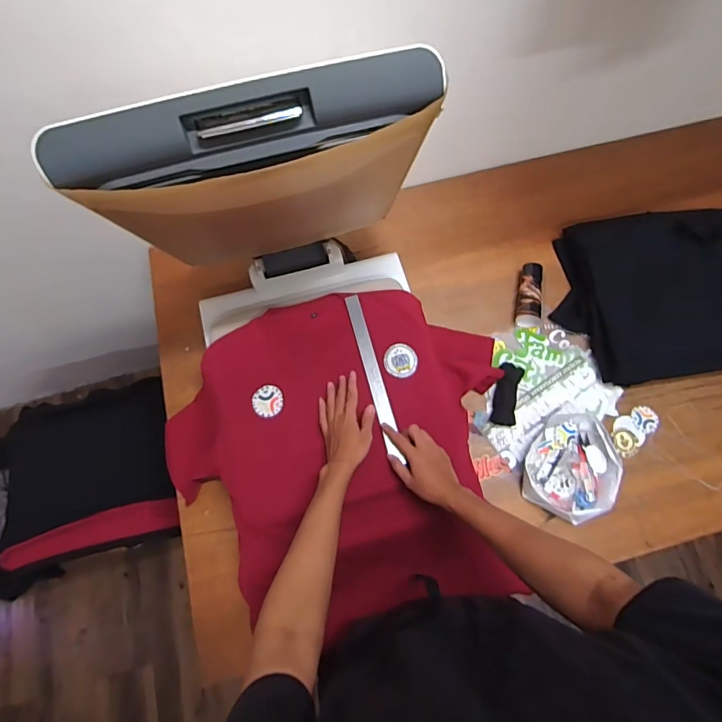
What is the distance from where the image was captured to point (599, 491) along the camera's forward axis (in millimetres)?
828

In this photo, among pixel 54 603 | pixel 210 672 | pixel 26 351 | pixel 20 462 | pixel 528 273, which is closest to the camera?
pixel 210 672

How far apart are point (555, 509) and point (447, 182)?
0.789 metres

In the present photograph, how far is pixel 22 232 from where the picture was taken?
1.536 meters

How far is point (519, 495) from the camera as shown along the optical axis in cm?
84.2

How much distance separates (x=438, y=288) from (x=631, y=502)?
1.915 feet

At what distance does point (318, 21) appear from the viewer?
73.2 cm

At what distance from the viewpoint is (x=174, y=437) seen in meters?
0.871

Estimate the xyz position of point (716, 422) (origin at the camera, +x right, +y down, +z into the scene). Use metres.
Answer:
(0.722, 0.126, 0.883)

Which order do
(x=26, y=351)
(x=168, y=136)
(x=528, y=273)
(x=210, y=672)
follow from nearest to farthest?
1. (x=168, y=136)
2. (x=210, y=672)
3. (x=528, y=273)
4. (x=26, y=351)

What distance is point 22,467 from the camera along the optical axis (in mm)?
1073

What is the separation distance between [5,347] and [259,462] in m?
1.445

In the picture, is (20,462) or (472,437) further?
(20,462)

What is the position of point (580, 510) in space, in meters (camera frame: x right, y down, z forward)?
(0.411, 0.281, 0.816)

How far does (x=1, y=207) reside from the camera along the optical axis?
4.831 feet

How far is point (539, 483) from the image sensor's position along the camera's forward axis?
0.843m

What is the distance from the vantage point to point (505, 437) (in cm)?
88.1

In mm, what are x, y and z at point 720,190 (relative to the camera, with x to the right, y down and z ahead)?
(912, -433, 1097)

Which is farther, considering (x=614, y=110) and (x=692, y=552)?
(x=692, y=552)

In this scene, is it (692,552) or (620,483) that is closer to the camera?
(620,483)

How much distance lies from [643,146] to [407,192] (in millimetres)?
642

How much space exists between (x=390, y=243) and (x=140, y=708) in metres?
1.611

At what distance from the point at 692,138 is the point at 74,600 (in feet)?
7.519
